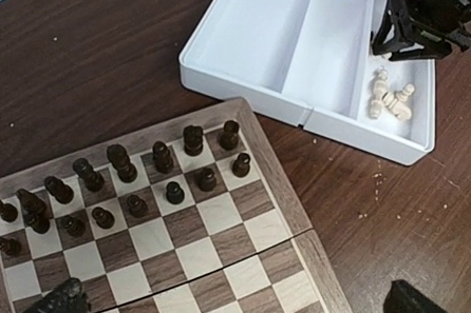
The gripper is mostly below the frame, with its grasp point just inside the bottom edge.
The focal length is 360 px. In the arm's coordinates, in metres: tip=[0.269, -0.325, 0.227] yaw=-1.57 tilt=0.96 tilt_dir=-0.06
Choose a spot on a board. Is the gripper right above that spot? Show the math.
Board: pixel (171, 250)
Spot straight below the gripper: (217, 307)
Offset right in the image ≈ -0.039 m
Offset up in the image ≈ 0.045 m
Image right, in the arm's axes = (cos(yaw), sin(yaw)) = (cos(-1.57), sin(-1.57)) = (0.001, -1.000)
Image up, in the arm's axes = (-sin(yaw), cos(yaw)) = (1.000, 0.001)
Move = offset right × image right + offset up × image up = -0.039 × (0.001, -1.000) + 0.045 × (1.000, 0.001) = (0.045, 0.039) m
Goal = tip + move = (0.269, -0.325) + (0.045, 0.039) = (0.314, -0.286) m
Length of the move = √(0.045² + 0.039²) = 0.060 m
Lined up (within 0.02 m)? 0.060 ≥ 0.02, so no
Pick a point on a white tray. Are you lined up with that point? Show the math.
White tray: pixel (279, 41)
Spot straight below the gripper: (217, 307)
Offset right in the image ≈ 0.065 m
Offset up in the image ≈ 0.291 m
Image right, in the arm's axes = (cos(yaw), sin(yaw)) = (cos(-1.57), sin(-1.57)) = (0.001, -1.000)
Image up, in the arm's axes = (-sin(yaw), cos(yaw)) = (1.000, 0.001)
Move = offset right × image right + offset up × image up = 0.065 × (0.001, -1.000) + 0.291 × (1.000, 0.001) = (0.291, -0.065) m
Goal = tip + move = (0.269, -0.325) + (0.291, -0.065) = (0.560, -0.390) m
Length of the move = √(0.291² + (-0.065)²) = 0.298 m
Lined up (within 0.02 m)? 0.298 ≥ 0.02, so no
